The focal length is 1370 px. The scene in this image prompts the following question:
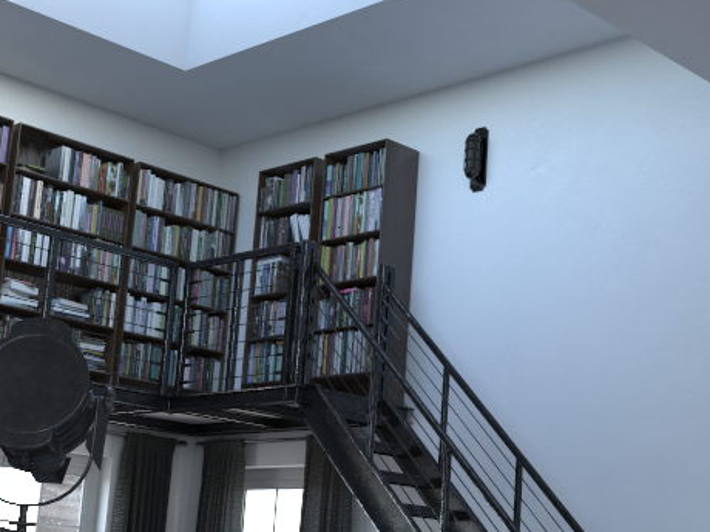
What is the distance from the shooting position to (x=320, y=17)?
7.72 metres

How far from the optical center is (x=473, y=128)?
27.1 feet

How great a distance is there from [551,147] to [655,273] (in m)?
1.10

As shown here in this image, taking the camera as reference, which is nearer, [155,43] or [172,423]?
[155,43]

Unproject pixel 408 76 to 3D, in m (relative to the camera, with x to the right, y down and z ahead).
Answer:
(0.33, -1.16, 8.38)

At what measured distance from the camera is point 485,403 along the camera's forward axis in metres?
7.73

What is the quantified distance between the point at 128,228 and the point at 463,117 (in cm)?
237

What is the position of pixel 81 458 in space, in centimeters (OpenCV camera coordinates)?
(-180, 127, 905)

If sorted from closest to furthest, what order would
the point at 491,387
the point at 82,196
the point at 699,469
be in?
the point at 699,469 → the point at 491,387 → the point at 82,196

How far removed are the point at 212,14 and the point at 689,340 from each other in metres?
3.59

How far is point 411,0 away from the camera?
7343mm

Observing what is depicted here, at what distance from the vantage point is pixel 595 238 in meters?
7.43

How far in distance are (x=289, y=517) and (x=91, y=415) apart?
17.2 feet

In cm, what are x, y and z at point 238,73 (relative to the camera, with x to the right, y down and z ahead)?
(-72, -119, 854)

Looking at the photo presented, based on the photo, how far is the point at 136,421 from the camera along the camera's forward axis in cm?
918

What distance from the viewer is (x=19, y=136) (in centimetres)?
856

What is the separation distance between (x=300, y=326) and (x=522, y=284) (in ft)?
4.20

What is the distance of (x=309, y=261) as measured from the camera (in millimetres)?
7707

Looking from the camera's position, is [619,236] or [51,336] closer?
[51,336]

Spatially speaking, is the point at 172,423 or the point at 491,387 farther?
the point at 172,423

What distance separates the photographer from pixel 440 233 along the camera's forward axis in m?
8.28

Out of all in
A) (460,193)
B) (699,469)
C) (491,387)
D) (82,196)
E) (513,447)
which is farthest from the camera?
(82,196)

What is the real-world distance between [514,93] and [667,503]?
2.66m
